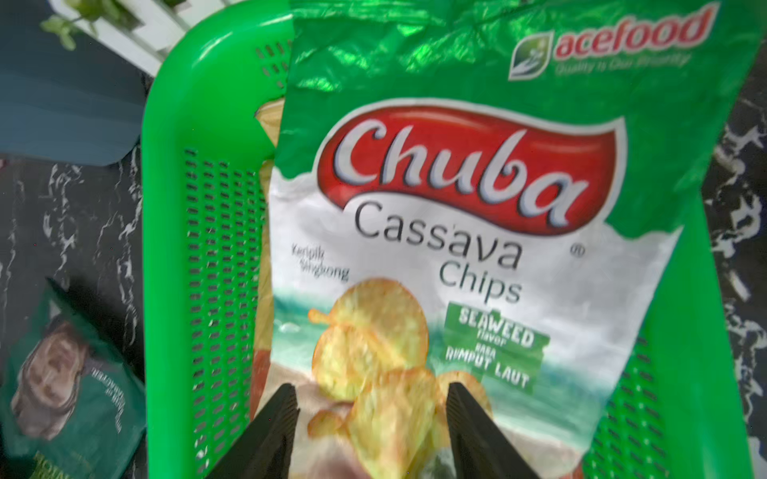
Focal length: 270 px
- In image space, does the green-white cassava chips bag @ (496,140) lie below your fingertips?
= No.
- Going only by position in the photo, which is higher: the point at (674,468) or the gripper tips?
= The gripper tips.
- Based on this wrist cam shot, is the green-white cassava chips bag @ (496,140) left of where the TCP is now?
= No.
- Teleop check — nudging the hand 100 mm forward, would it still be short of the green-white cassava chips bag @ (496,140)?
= No.
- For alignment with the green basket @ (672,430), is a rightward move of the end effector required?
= Yes.
